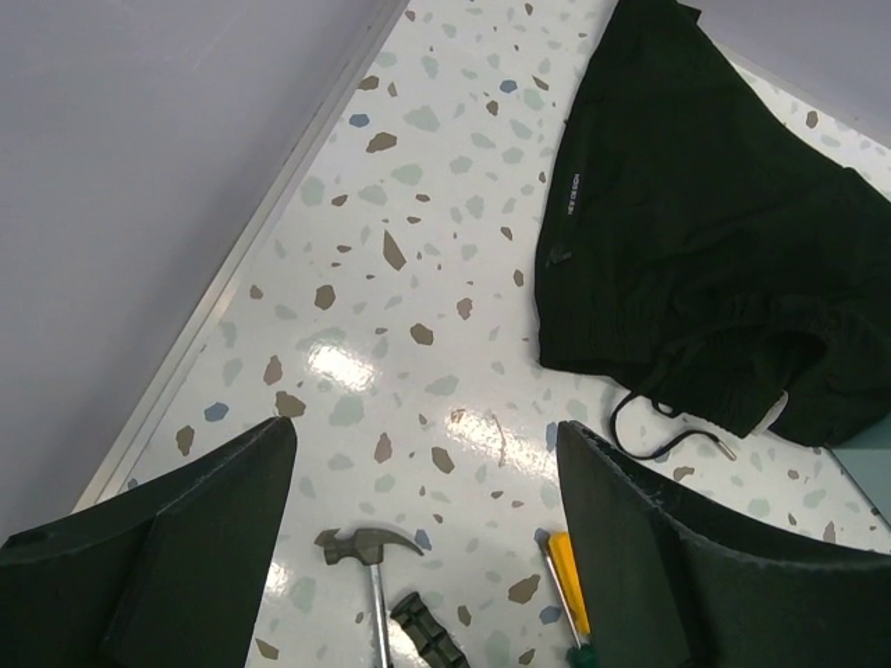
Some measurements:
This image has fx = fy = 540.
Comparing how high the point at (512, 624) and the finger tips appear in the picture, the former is lower.
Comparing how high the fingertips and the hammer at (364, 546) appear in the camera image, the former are higher.
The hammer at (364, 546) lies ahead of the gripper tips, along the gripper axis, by 55 millimetres.
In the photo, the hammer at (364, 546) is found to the left of the gripper.
